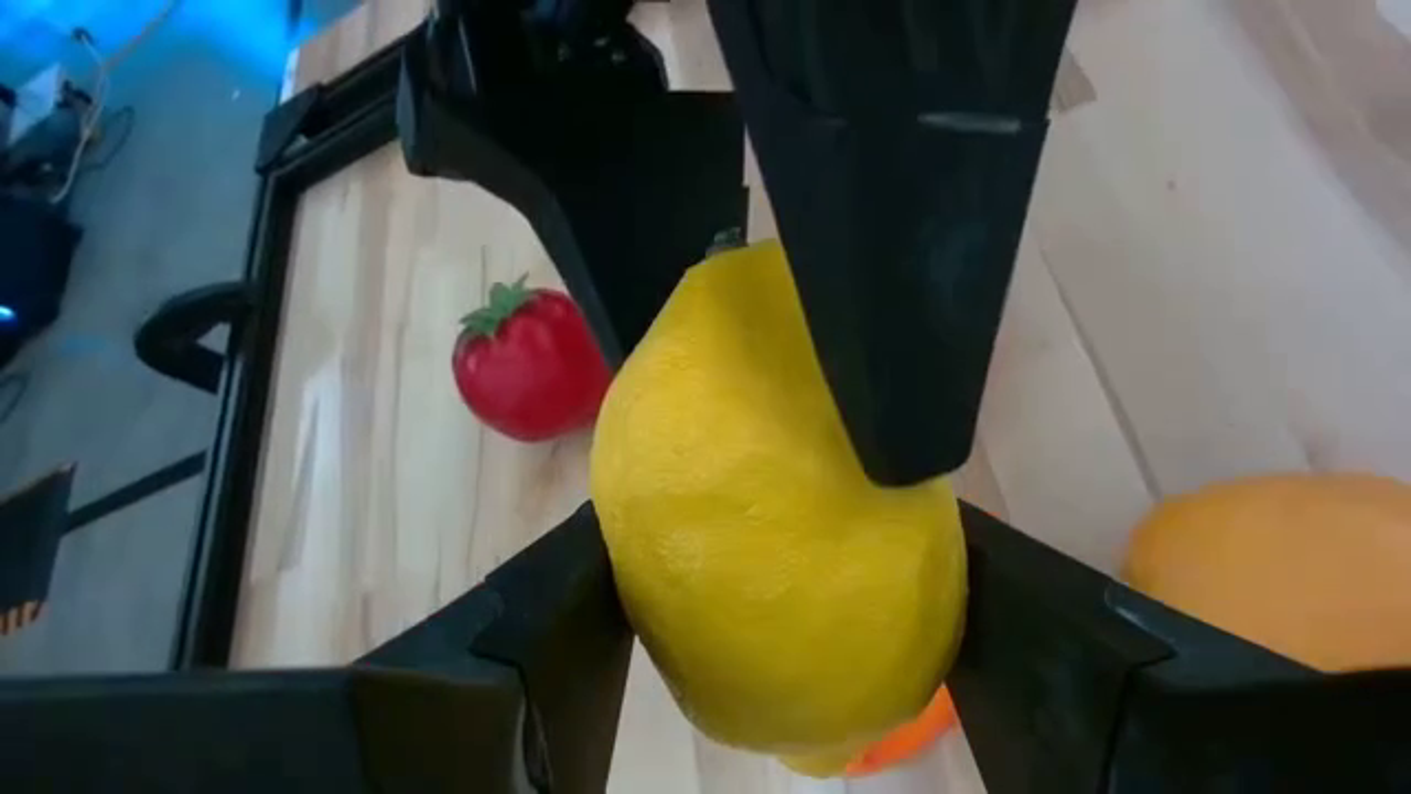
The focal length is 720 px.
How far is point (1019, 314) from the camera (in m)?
0.272
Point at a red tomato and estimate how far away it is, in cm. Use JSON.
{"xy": [532, 371], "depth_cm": 29.7}
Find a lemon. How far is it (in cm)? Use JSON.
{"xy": [790, 565], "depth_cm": 7.7}
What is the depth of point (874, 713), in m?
0.079
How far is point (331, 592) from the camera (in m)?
0.372
